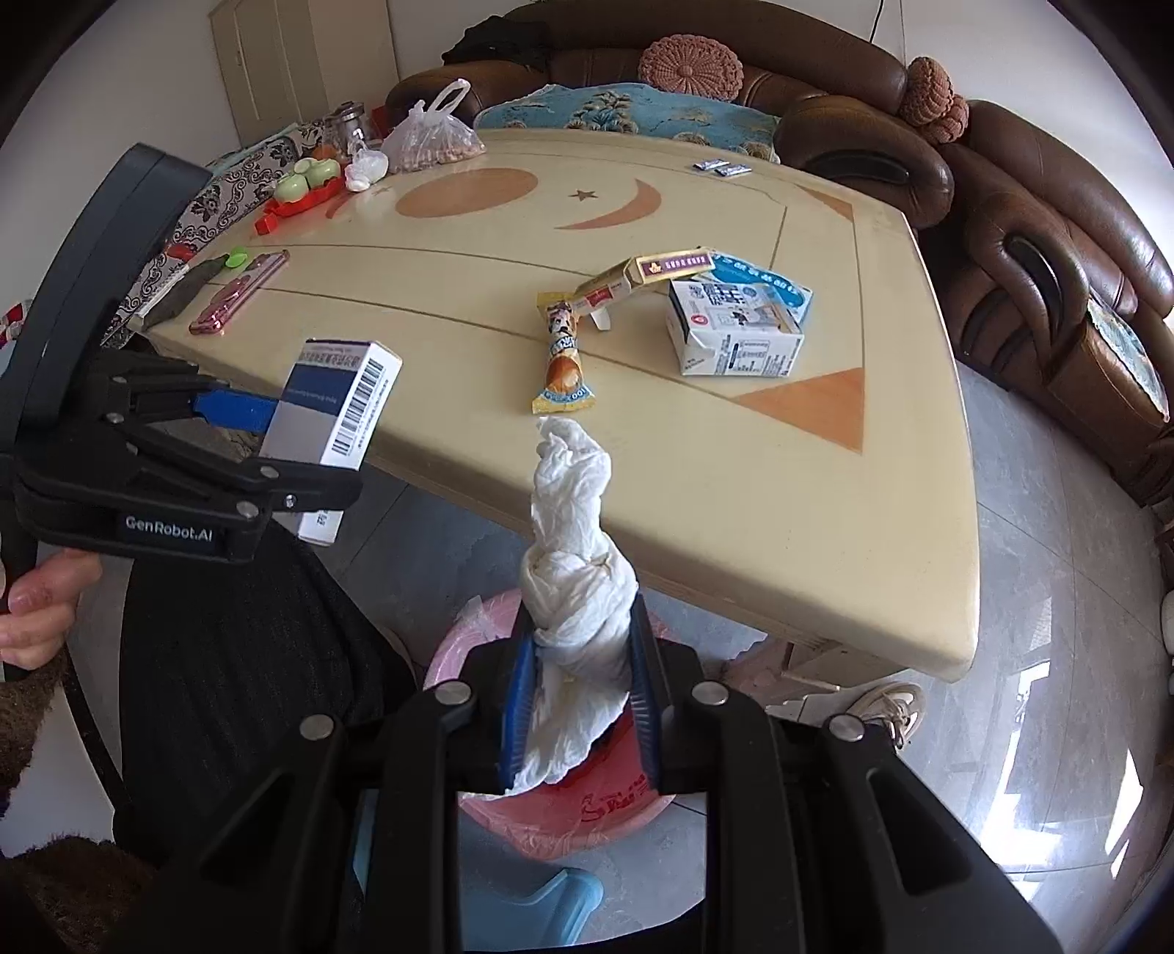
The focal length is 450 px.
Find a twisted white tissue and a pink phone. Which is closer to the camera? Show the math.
Twisted white tissue: pixel (577, 581), depth ~ 10.4 cm
Pink phone: pixel (218, 312), depth ~ 39.5 cm
Comparison: 10.4 < 39.5
Closer: twisted white tissue
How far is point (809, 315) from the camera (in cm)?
34.4
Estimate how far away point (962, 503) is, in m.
0.244
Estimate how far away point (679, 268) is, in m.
0.286
